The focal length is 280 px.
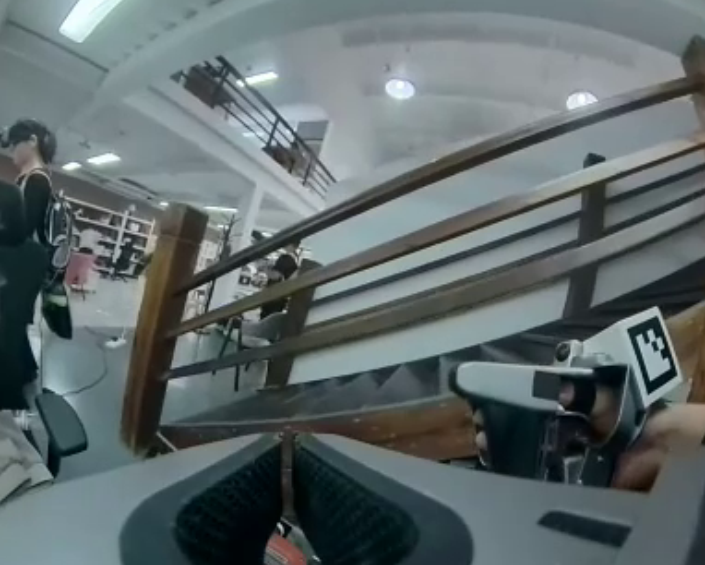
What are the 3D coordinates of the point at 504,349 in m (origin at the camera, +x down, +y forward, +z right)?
(0.391, 1.641, 0.930)

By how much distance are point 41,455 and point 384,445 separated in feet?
3.59

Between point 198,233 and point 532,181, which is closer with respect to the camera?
point 198,233

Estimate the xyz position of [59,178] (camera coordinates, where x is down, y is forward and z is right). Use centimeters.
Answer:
(-210.2, 324.8, -525.4)

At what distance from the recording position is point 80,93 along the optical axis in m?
1.80

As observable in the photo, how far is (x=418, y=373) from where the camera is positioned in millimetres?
1858

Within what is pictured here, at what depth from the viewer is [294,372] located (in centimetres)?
247.2

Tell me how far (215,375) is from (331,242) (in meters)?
1.74

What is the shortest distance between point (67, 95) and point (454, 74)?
6.07 metres

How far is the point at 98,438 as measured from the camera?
98.4 cm

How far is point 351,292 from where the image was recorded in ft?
7.94

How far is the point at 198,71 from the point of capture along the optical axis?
279.8 cm

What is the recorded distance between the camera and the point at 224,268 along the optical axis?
3.360 feet

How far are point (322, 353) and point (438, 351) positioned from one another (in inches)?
38.32

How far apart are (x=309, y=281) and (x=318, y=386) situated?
1.26m

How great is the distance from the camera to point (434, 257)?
7.389 feet

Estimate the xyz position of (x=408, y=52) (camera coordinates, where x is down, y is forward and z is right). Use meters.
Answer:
(-3.987, 4.259, 1.176)

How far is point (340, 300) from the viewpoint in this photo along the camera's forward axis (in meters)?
2.44

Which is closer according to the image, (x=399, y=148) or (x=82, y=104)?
(x=82, y=104)

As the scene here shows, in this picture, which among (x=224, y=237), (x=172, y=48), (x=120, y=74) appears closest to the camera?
(x=172, y=48)

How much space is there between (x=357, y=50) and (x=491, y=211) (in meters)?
5.04

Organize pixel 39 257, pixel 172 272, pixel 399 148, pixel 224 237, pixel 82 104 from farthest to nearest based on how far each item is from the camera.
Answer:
pixel 399 148 > pixel 224 237 > pixel 82 104 > pixel 172 272 > pixel 39 257
